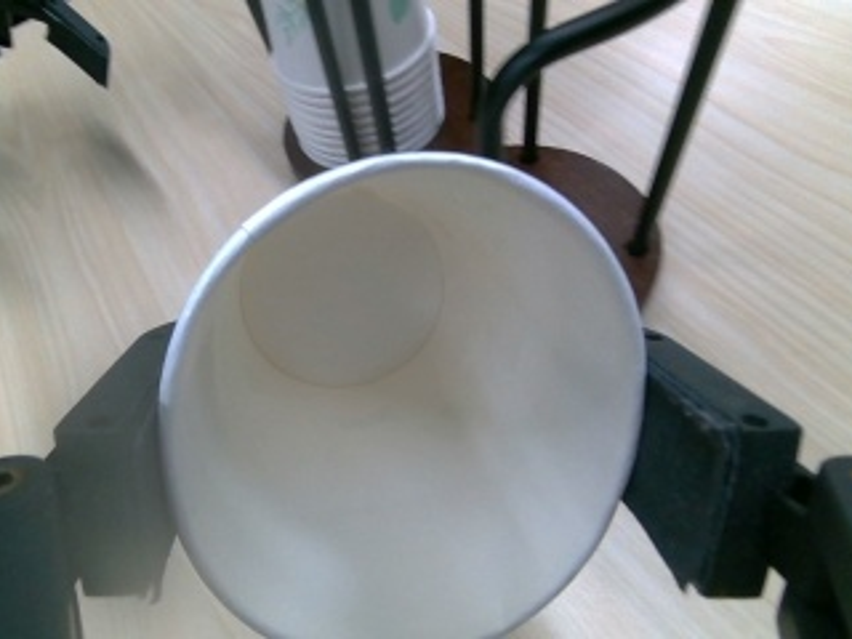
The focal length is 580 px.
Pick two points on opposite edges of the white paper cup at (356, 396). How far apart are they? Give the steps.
True size ≈ 6.5 cm
Edge pixels: (161, 396), (640, 396)
Size in pixels = 640 - 161 = 479 px
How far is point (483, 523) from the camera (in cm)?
9.5
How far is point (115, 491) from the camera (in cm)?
6.6
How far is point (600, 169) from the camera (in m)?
0.239
